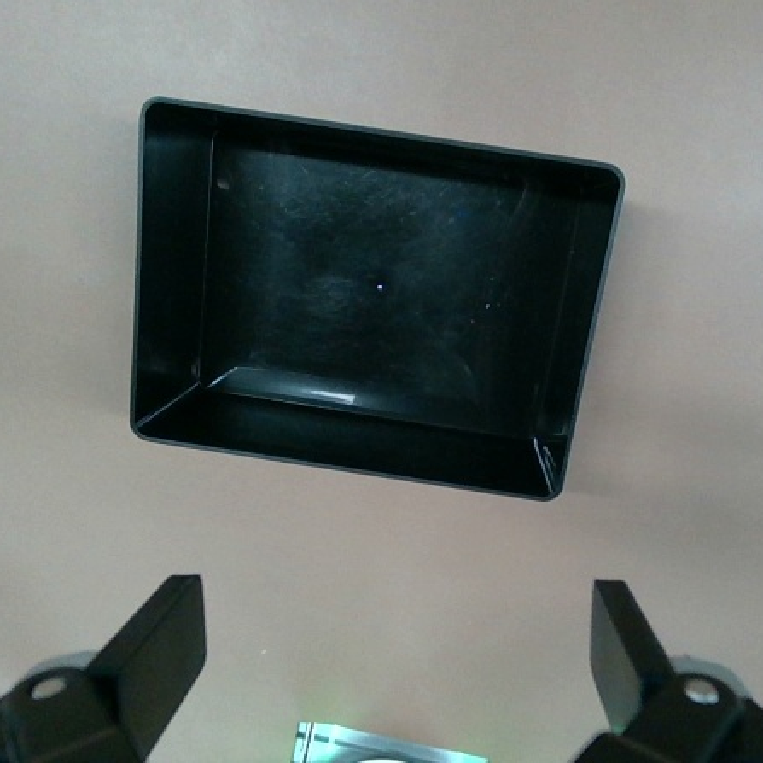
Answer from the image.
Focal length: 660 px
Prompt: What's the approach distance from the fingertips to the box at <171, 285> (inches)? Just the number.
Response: 13.9

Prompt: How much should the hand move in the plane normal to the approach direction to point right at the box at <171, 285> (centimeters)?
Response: 19.7 left, then 7.3 up

